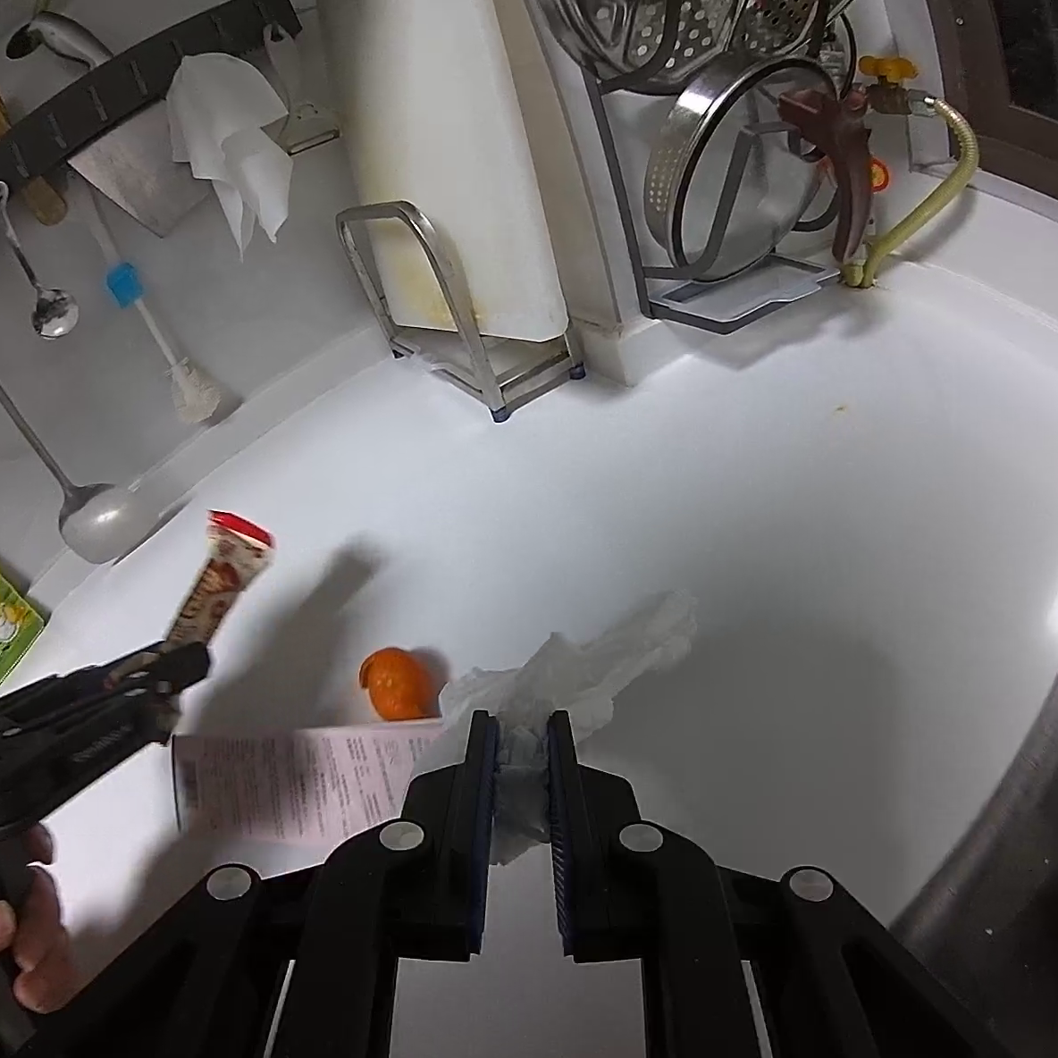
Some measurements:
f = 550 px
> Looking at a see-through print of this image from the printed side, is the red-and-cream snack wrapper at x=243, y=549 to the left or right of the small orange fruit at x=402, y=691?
left
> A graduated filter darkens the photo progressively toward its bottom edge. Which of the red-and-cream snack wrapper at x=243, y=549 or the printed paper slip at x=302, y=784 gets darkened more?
the printed paper slip
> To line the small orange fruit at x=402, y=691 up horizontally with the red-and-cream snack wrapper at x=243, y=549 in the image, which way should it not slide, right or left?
right
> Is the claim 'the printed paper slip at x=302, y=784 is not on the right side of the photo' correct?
yes
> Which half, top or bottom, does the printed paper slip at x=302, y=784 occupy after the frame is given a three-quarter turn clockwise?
bottom
